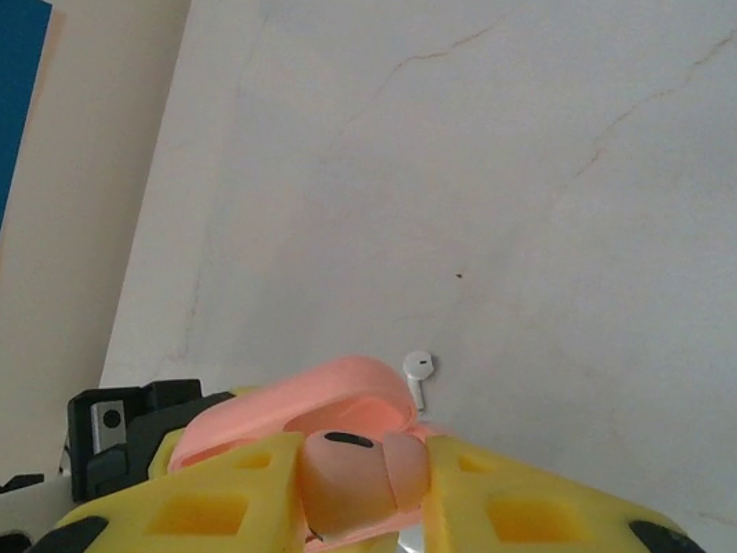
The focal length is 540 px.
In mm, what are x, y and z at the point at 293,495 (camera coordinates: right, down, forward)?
(-10, 30, 75)

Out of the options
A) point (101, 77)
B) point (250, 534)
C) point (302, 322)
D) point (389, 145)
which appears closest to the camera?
point (250, 534)

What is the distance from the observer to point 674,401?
0.683 feet

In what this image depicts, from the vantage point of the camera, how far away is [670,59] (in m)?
0.229

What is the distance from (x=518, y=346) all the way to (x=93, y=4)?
2.174 ft

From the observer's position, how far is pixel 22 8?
59.2cm

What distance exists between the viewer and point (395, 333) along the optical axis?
0.318m

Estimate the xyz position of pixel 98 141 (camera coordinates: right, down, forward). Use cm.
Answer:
(-33.9, -17.0, 66.8)

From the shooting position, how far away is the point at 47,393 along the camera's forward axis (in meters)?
0.677

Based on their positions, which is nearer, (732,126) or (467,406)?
(732,126)

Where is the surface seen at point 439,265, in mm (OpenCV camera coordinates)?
(39, -6, 301)

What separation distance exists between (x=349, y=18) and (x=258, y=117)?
0.123 meters

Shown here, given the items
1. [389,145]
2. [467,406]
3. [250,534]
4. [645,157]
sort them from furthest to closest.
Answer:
1. [389,145]
2. [467,406]
3. [645,157]
4. [250,534]

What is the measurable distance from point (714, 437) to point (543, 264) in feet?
0.319

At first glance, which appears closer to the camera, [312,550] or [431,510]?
[431,510]

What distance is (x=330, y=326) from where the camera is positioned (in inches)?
14.16

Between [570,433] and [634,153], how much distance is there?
0.124 meters

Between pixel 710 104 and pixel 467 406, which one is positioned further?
pixel 467 406

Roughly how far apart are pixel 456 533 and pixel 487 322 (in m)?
0.215

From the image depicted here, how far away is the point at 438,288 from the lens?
299 millimetres

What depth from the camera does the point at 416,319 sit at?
30.8 cm

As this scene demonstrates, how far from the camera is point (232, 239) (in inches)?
18.62

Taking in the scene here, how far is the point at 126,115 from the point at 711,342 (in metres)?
0.692
